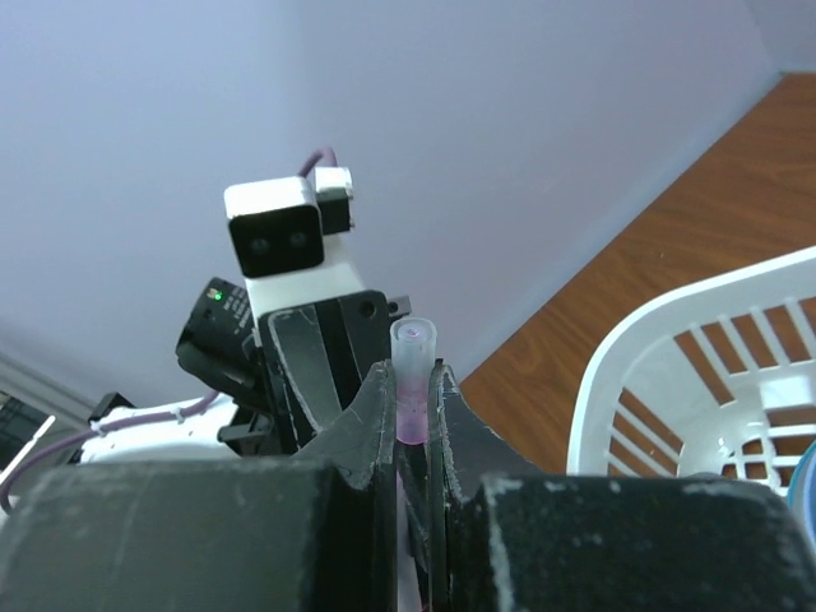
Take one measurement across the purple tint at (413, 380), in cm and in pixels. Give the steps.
True size ~ 3.5 cm
Edges: (413, 316), (413, 444)
Size in pixels = 444 - 316 = 128 px
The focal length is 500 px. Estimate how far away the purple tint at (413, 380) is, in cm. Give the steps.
Depth = focal length * true size / size in pixels = 500 * 3.5 / 128 = 13.7 cm
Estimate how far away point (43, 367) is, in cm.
68.2
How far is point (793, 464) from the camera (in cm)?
37.6
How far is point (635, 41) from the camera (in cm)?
66.6
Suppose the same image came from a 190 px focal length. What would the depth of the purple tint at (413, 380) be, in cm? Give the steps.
Depth = focal length * true size / size in pixels = 190 * 3.5 / 128 = 5.2 cm
